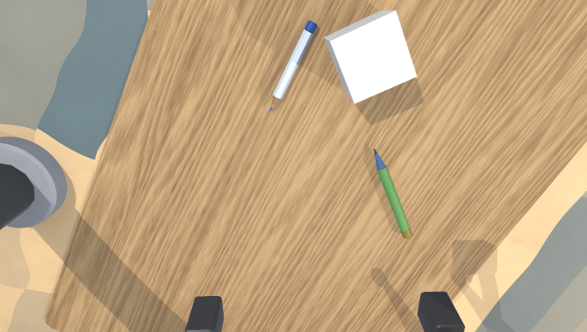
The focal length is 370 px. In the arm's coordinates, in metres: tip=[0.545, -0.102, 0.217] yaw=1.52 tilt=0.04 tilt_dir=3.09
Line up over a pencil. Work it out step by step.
Pencil: pixel (293, 62)
Spot straight below the gripper: (299, 121)
Offset right in the image ≈ -0.005 m
Offset up in the image ≈ 0.055 m
Image right, in the arm's axes = (cos(yaw), sin(yaw)) = (cos(1.52), sin(1.52)) = (0.051, 0.999)
Image up, in the arm's axes = (-sin(yaw), cos(yaw)) = (-0.999, 0.051)
Move = offset right * image right + offset up * image up = -0.005 * (0.051, 0.999) + 0.055 * (-0.999, 0.051) = (-0.055, -0.002) m
Goal = tip + move = (0.545, -0.102) + (-0.055, -0.002) = (0.490, -0.104) m
Length of the move = sqrt((-0.055)^2 + (-0.002)^2) = 0.055 m
Lined up already (within 0.02 m)? 0.055 >= 0.02, so no
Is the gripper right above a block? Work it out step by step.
Block: pixel (371, 55)
Spot straight below the gripper: (299, 121)
Offset right in the image ≈ 0.053 m
Offset up in the image ≈ 0.064 m
Image right, in the arm's axes = (cos(yaw), sin(yaw)) = (cos(1.52), sin(1.52)) = (0.051, 0.999)
Image up, in the arm's axes = (-sin(yaw), cos(yaw)) = (-0.999, 0.051)
Move = offset right * image right + offset up * image up = 0.053 * (0.051, 0.999) + 0.064 * (-0.999, 0.051) = (-0.061, 0.056) m
Goal = tip + move = (0.545, -0.102) + (-0.061, 0.056) = (0.484, -0.046) m
Length of the move = sqrt((-0.061)^2 + 0.056^2) = 0.083 m
Lined up (within 0.02 m)? 0.083 >= 0.02, so no
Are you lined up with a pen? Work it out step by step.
Pen: pixel (392, 197)
Spot straight below the gripper: (299, 121)
Offset right in the image ≈ 0.092 m
Offset up in the image ≈ -0.078 m
Image right, in the arm's axes = (cos(yaw), sin(yaw)) = (cos(1.52), sin(1.52)) = (0.051, 0.999)
Image up, in the arm's axes = (-sin(yaw), cos(yaw)) = (-0.999, 0.051)
Move = offset right * image right + offset up * image up = 0.092 * (0.051, 0.999) + (-0.078) * (-0.999, 0.051) = (0.083, 0.088) m
Goal = tip + move = (0.545, -0.102) + (0.083, 0.088) = (0.628, -0.014) m
Length of the move = sqrt(0.083^2 + 0.088^2) = 0.121 m
Lined up (within 0.02 m)? 0.121 >= 0.02, so no
